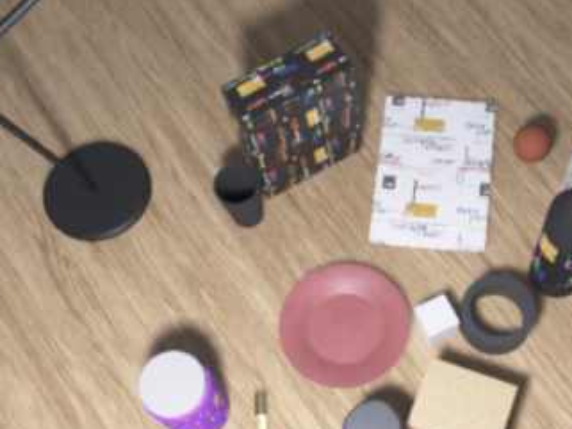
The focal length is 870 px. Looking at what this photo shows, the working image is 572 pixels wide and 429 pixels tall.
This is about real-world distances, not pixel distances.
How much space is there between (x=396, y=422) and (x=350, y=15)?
0.695m

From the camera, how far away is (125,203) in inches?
51.38

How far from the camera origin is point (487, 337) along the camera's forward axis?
1113 mm

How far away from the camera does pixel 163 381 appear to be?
1046 millimetres

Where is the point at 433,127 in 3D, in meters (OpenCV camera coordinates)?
(0.222, -0.130, 1.303)

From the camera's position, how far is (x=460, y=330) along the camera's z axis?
1.167 meters

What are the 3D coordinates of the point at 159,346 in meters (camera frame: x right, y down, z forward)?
(-0.175, 0.184, 1.221)

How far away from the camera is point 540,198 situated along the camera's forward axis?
124.1cm

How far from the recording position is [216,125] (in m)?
1.365

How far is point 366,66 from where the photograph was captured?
137.6cm

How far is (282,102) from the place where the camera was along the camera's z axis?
3.673 ft

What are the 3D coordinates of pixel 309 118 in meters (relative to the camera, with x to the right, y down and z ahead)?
(0.032, -0.127, 1.173)

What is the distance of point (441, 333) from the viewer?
1139 mm
